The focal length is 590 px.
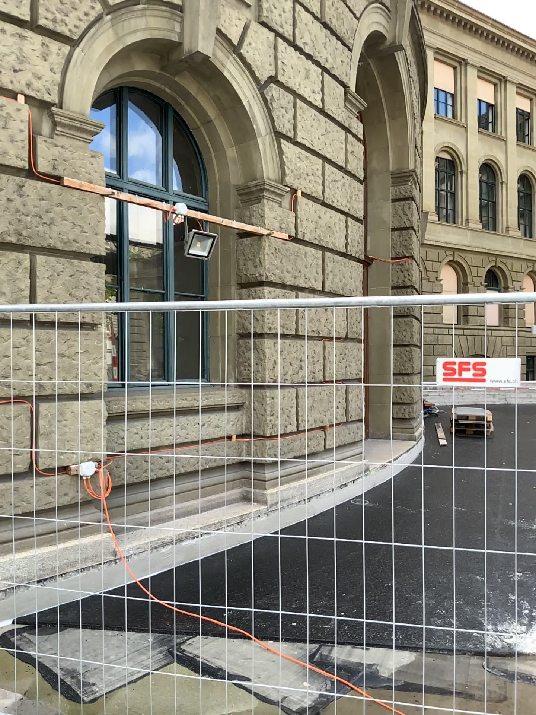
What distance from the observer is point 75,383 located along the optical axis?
4168mm

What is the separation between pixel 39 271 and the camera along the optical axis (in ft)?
13.3

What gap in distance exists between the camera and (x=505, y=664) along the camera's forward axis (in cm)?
307

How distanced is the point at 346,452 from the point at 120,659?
2046 mm

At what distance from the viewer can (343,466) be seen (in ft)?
7.40

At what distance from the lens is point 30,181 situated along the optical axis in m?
3.99

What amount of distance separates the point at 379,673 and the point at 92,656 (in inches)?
63.6

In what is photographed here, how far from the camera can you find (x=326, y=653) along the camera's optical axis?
10.7 ft

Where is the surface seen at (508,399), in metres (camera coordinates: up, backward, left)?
(-0.15, -2.06, -0.83)

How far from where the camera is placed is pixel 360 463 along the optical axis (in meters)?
2.25

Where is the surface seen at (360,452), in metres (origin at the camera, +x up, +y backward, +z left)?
(-0.38, -2.30, -0.35)

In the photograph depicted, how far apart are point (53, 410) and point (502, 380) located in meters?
3.04

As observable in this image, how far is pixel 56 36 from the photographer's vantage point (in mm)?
4199

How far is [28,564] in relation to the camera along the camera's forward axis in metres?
3.94

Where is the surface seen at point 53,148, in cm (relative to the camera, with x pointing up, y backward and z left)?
(145, -414, 151)
